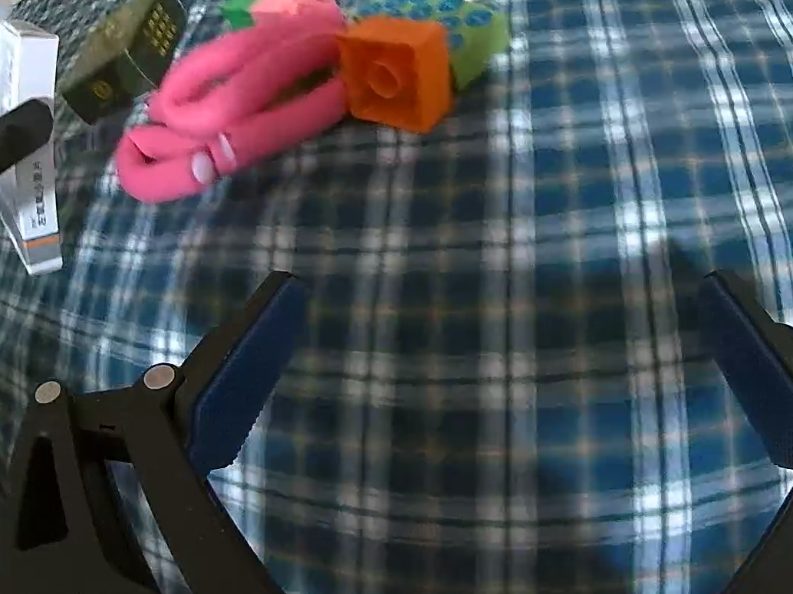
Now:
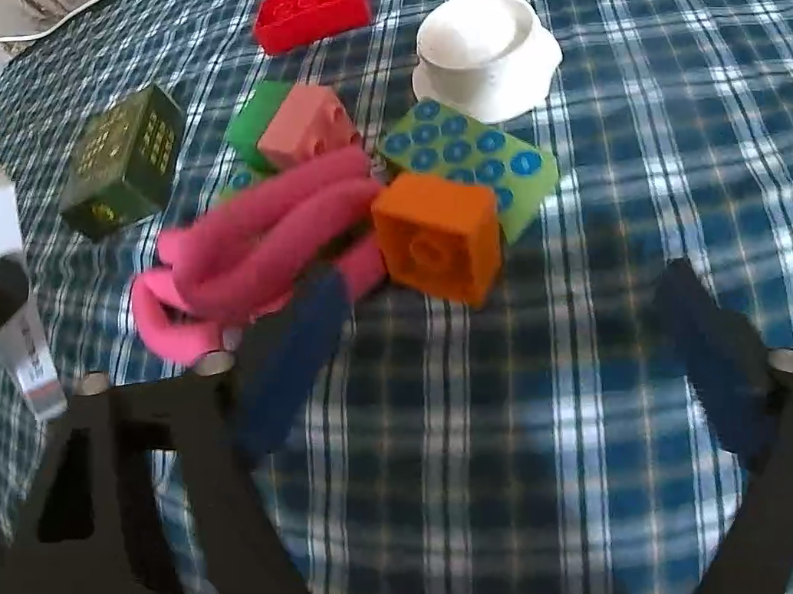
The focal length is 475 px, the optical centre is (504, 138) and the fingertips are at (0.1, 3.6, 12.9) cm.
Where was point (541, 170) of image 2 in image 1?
[491, 21]
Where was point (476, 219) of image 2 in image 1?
[425, 38]
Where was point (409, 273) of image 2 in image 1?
[367, 105]
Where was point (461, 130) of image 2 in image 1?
out of view
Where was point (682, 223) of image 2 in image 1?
[619, 76]
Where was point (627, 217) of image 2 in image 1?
[569, 69]
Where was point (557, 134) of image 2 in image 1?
[513, 10]
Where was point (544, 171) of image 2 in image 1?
[494, 22]
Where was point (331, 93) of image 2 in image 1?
out of view
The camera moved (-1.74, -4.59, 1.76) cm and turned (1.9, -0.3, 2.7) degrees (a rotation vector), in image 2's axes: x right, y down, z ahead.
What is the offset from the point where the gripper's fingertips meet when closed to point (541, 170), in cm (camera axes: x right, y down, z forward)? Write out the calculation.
Match in image 1: (491, 21)
Lens distortion: small
Corrected for the turn = (491, 21) rotated by (-1.9, 0.3, -2.7) degrees = (488, 38)
Parallax in y = 38 − 170 = -132 px
Pixels from centre = 38 − 138 = -100 px
Depth = (focal length × move down − pixels from centre × move ahead) ÷ parallax = (475 × (-4.59) − (-100) × 1.76) ÷ (-132) = (-2180.25 − (-176)) ÷ (-132) = -2004.25 ÷ (-132) = 15.2 cm
Right of the camera = (x − centre x) × depth ÷ focal length = (541 − 504) × 15.2 ÷ 475 = 1.2 cm
Down from the camera = (y − centre y) × depth ÷ focal length = (170 − 138) × 15.2 ÷ 475 = 1.0 cm
From the fingertips = (right, down, depth) − fingertips = (1.2, 1.0, 15.2) − (0.1, 3.6, 12.9) = (1.1, -2.6, 2.3) cm
Is that point where the fingertips would close? no
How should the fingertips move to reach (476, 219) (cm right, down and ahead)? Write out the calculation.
Match in image 1: (425, 38)
Lens distortion: small
Corrected for the turn = (425, 38) rotated by (-1.9, 0.3, -2.7) degrees = (424, 58)
Parallax in y = 58 − 219 = -161 px
Pixels from centre = 58 − 138 = -80 px
Depth = (focal length × move down − pixels from centre × move ahead) ÷ parallax = (475 × (-4.59) − (-80) × 1.76) ÷ (-161) = (-2180.25 − (-140.8)) ÷ (-161) = -2039.45 ÷ (-161) = 12.7 cm
Right of the camera = (x − centre x) × depth ÷ focal length = (476 − 504) × 12.7 ÷ 475 = -0.7 cm
Down from the camera = (y − centre y) × depth ÷ focal length = (219 − 138) × 12.7 ÷ 475 = 2.2 cm
From the fingertips = (right, down, depth) − fingertips = (-0.7, 2.2, 12.7) − (0.1, 3.6, 12.9) = (-0.8, -1.4, -0.2) cm
Is that point where the fingertips would close? maybe
